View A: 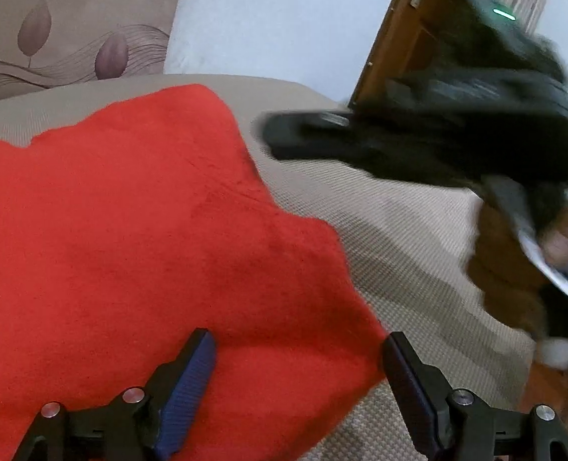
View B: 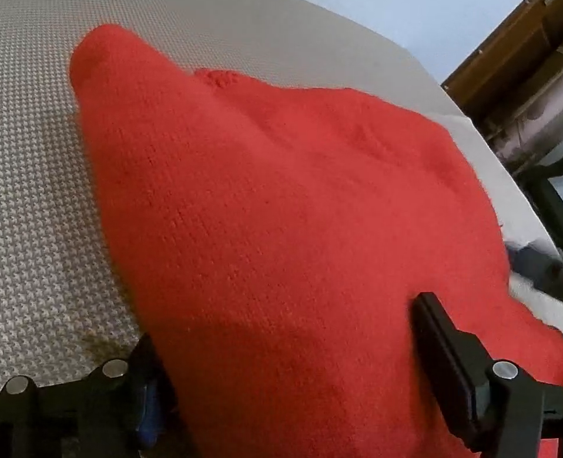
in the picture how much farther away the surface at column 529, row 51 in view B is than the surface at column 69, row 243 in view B 677mm
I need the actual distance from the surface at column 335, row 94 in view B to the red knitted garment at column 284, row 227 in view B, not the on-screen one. 118mm
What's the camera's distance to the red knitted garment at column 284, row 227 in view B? 94mm
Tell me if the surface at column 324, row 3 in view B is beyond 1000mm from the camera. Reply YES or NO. NO
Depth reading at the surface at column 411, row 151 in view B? 174mm
